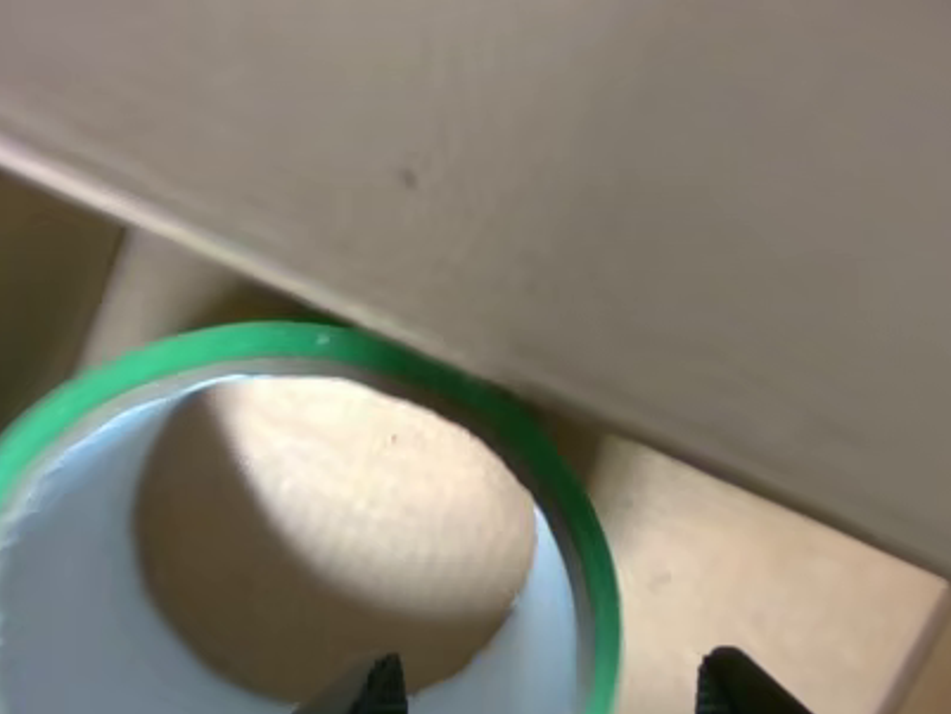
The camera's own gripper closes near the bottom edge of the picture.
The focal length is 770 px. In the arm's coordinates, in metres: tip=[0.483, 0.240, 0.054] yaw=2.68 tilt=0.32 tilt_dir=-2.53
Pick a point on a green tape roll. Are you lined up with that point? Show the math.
Green tape roll: at (5, 677)
Spot straight below the gripper: (504, 554)
Offset right in the picture ~ -0.070 m
Offset up in the picture ~ 0.001 m
Picture right, in the arm's axes = (cos(yaw), sin(yaw)) = (cos(2.68), sin(2.68)) = (-0.895, 0.445)
Picture up, in the arm's axes = (-sin(yaw), cos(yaw)) = (-0.445, -0.895)
Move = offset right * picture right + offset up * picture up = -0.070 * (-0.895, 0.445) + 0.001 * (-0.445, -0.895) = (0.062, -0.032) m
Target = tip + move = (0.483, 0.240) + (0.062, -0.032) = (0.545, 0.208) m
Length of the move = sqrt(0.062**2 + (-0.032)**2) = 0.070 m
Lined up (within 0.02 m)? 0.070 >= 0.02, so no
